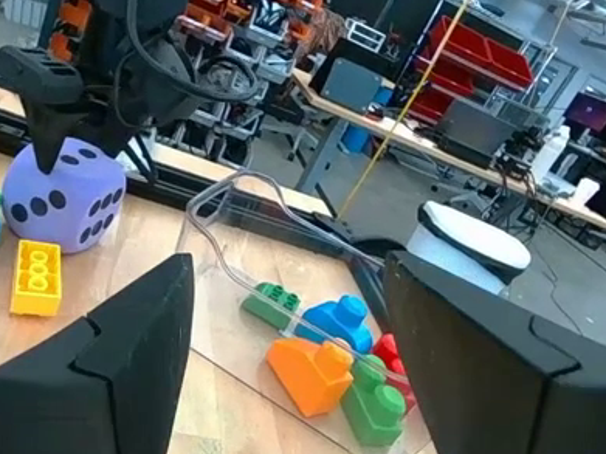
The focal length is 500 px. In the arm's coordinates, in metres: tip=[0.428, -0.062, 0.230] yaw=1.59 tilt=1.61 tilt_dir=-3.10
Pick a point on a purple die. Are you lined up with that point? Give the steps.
Purple die: at (62, 203)
Going straight down, the gripper lands: below the picture
Offset right in the picture: about -0.109 m
Offset up in the picture: about 0.290 m
Picture right, in the arm's axes = (cos(yaw), sin(yaw)) = (cos(1.59), sin(1.59)) = (-0.019, 1.000)
Picture up, in the arm's axes = (-sin(yaw), cos(yaw)) = (-1.000, -0.019)
Move = offset right * picture right + offset up * picture up = -0.109 * (-0.019, 1.000) + 0.290 * (-1.000, -0.019) = (-0.288, -0.115) m
Target = tip + move = (0.428, -0.062) + (-0.288, -0.115) = (0.140, -0.177) m
Distance to move = sqrt((-0.288)^2 + (-0.115)^2) = 0.310 m
Lined up (within 0.02 m)? 0.310 >= 0.02, so no
